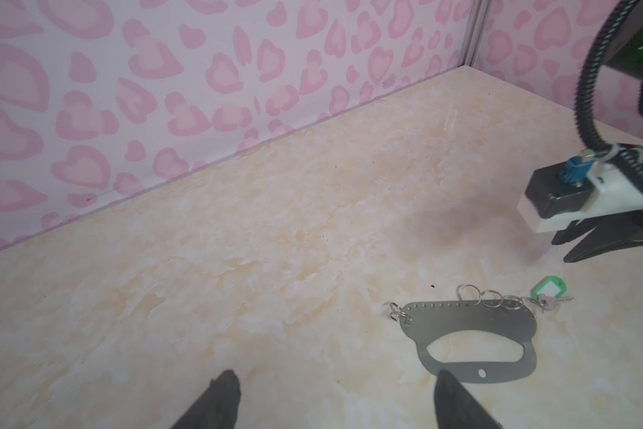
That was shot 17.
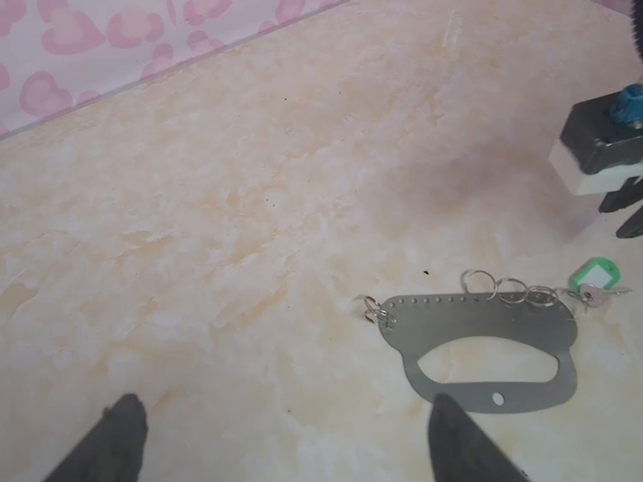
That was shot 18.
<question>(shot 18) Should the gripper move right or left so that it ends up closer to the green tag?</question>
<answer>right</answer>
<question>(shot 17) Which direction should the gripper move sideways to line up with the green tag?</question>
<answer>right</answer>
